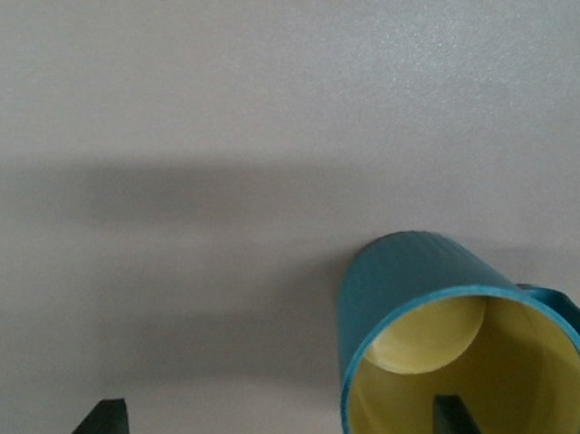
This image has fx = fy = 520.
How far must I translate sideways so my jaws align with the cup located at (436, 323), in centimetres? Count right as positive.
6.9

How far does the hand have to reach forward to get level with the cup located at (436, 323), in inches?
3.2

